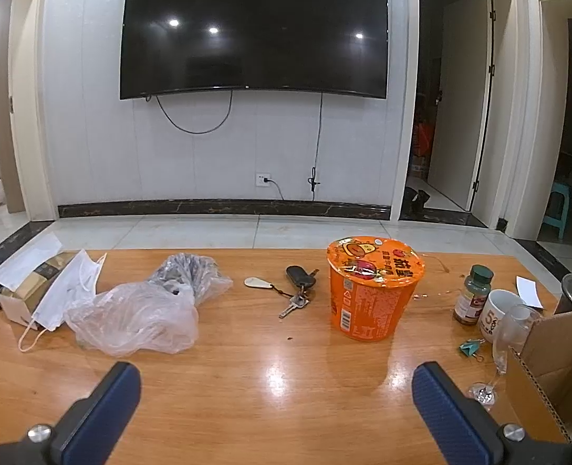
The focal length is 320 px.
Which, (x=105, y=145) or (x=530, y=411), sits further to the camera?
(x=105, y=145)

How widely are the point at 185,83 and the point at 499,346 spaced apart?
191.1 cm

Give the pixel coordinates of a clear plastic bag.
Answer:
(142,317)

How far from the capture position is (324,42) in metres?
1.598

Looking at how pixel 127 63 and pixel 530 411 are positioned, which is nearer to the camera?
pixel 530 411

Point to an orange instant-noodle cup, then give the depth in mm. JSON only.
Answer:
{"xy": [374, 288], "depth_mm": 380}

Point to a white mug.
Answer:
(497, 314)

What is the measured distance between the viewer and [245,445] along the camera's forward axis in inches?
10.85

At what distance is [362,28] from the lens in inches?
61.33

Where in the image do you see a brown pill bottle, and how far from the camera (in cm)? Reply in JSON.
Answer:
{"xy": [471, 294], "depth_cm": 44.4}

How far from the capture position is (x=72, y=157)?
1905mm

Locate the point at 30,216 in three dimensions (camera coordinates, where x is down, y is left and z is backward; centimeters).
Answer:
(-20.1, 209.1, -203.9)

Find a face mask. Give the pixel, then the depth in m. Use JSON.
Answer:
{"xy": [61, 301], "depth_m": 0.430}

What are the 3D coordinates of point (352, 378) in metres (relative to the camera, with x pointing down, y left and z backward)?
(0.180, -0.085, -0.366)

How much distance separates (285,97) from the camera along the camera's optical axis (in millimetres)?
1815

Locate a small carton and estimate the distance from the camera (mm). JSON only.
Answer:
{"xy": [27, 290], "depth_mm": 386}

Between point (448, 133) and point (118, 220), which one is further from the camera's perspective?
point (448, 133)

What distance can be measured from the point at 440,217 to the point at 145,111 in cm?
223.2

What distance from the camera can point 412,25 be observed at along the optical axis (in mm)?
1614

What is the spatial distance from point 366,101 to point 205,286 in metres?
1.737

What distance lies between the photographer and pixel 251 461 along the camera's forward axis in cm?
25.8

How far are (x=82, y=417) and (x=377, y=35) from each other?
79.64 inches

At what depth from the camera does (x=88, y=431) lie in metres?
0.063
